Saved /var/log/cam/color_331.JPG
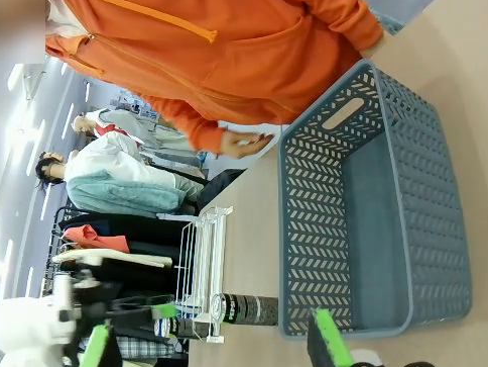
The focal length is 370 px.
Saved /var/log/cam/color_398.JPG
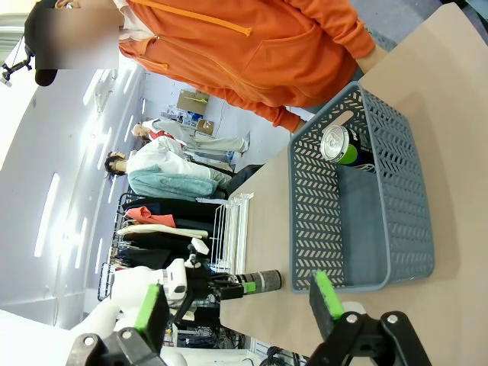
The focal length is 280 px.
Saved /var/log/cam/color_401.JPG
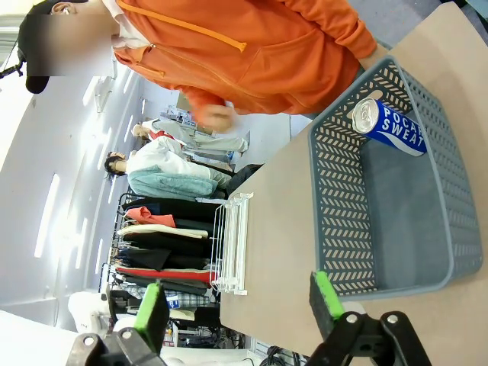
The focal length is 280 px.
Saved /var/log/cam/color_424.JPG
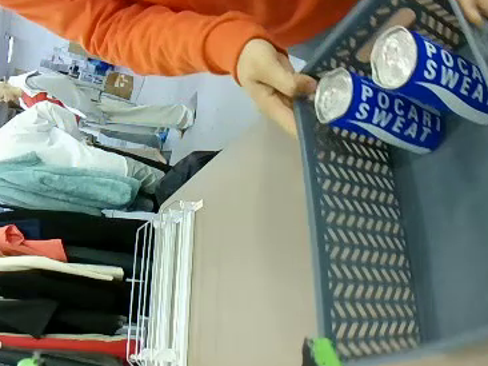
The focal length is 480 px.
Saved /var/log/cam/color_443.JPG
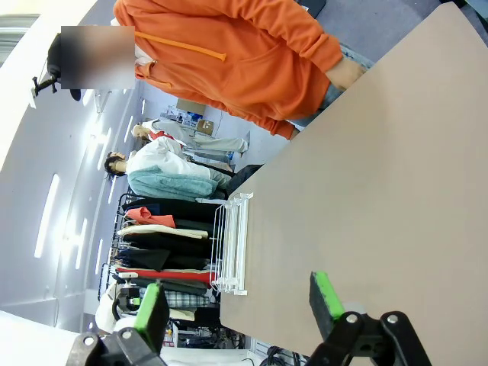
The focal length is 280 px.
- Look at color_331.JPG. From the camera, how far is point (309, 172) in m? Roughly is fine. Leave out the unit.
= 0.56
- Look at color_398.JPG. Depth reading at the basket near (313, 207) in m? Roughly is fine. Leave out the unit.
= 0.52
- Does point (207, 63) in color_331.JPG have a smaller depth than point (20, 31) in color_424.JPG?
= yep
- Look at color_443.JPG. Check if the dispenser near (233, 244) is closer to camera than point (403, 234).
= nope
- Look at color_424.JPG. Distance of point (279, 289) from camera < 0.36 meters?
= nope
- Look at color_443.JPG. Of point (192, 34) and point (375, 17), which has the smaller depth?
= point (192, 34)
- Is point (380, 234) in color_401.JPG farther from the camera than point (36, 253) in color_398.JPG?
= nope
